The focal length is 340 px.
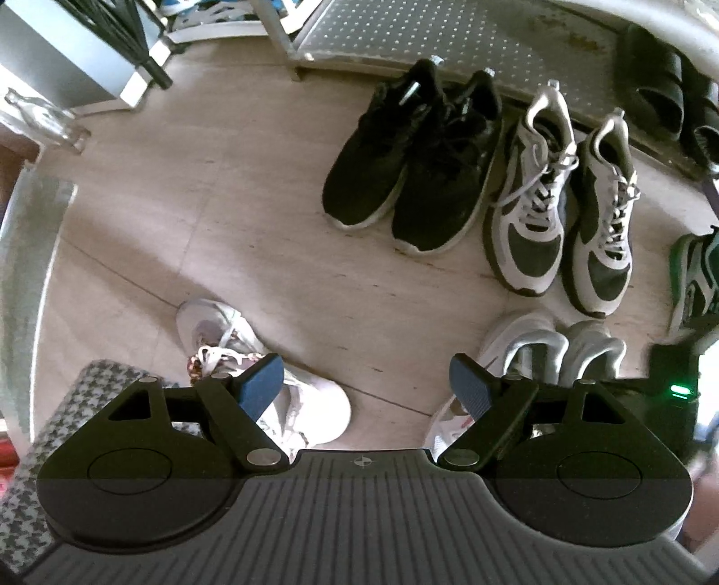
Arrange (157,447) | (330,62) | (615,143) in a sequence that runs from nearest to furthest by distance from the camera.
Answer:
(157,447)
(615,143)
(330,62)

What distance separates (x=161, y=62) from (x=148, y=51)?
0.052 m

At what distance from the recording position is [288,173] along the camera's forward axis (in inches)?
16.50

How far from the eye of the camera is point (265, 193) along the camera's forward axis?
42.0 cm

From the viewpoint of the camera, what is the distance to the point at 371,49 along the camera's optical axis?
0.393 meters

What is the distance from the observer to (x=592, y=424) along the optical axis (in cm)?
6.0

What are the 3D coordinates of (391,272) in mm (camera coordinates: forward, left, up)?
(385, -30, 17)

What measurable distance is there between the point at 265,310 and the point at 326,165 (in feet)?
0.665

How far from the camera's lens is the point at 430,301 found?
1.233 ft

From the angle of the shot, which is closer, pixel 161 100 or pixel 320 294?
pixel 320 294

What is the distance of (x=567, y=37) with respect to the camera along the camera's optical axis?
0.356 m

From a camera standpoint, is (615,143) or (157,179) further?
(157,179)

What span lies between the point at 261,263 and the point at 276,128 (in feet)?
0.672

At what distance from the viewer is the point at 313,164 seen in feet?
1.367

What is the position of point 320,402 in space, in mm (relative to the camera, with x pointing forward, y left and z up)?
(320, 46, -117)

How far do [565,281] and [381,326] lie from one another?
236mm

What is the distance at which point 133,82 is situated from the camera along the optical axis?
47.3 centimetres

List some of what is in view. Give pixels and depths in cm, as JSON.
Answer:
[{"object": "metal rack", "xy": [449, 40], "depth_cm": 37.5}, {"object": "stray white sneaker", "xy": [321, 409], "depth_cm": 31.8}, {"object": "tile floor", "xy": [224, 224], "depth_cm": 42.2}]
